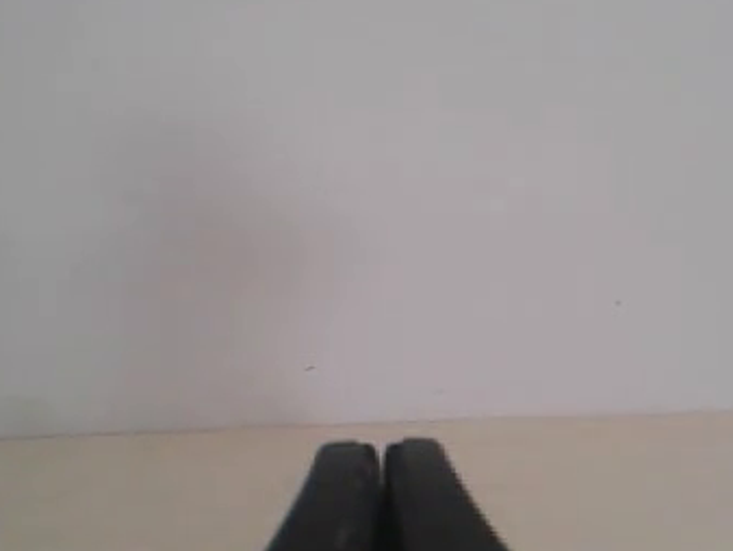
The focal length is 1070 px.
Question: i need the depth for the point at (506, 259)
Tell me briefly.
Answer: Estimated at 27.5 inches.

Question: i need the depth for the point at (339, 434)
Tell me briefly.
Answer: Estimated at 28.6 inches.

Question: i need the depth for the point at (66, 37)
Tell me briefly.
Answer: Estimated at 26.0 inches.

Question: i need the depth for the point at (489, 500)
Tell me briefly.
Answer: Estimated at 24.8 inches.

Question: i need the depth for the point at (345, 126)
Tell me briefly.
Answer: Estimated at 26.4 inches.

Question: i need the depth for the point at (11, 244)
Tell me briefly.
Answer: Estimated at 28.1 inches.

Question: is the camera less than 20 inches away from the point at (486, 413)
Answer: no

Question: How much distance lies between the point at (506, 259) and the point at (339, 434), point to point? Tell me briefly.
Answer: I get 6.4 inches.

